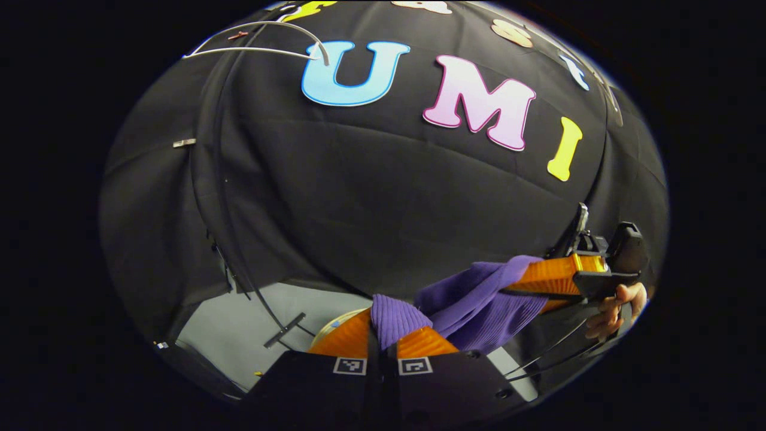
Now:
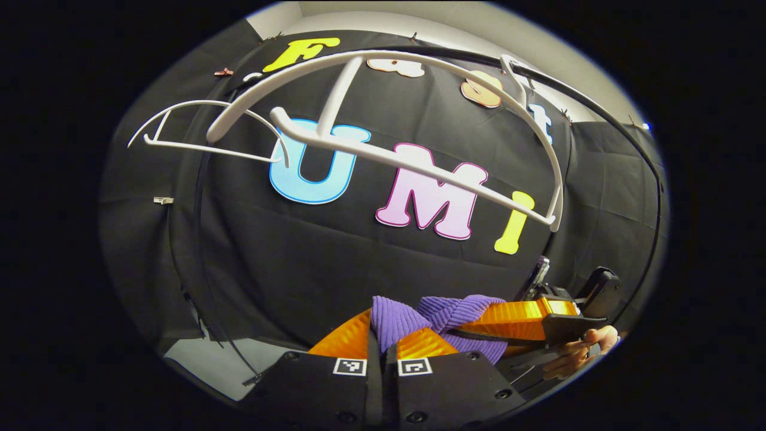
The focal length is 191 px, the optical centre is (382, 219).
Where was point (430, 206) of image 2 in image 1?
[481, 111]
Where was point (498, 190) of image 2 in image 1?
[548, 111]
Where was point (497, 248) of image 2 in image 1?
[549, 170]
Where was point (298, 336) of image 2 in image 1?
[332, 273]
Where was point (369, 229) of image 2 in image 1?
[416, 130]
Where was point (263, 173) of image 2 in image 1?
[293, 86]
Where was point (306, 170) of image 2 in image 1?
[342, 76]
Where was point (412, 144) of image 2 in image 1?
[455, 57]
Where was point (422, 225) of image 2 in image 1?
[474, 128]
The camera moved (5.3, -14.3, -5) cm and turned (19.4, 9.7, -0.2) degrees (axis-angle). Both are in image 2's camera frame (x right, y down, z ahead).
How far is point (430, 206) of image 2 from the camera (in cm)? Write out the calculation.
Same point in image 1: (481, 111)
Lens distortion: too large to triangulate
Depth by eye ≈ 60.9 cm
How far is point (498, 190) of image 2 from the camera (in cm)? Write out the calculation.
Same point in image 1: (548, 111)
Lens distortion: too large to triangulate
Depth by eye ≈ 60.4 cm
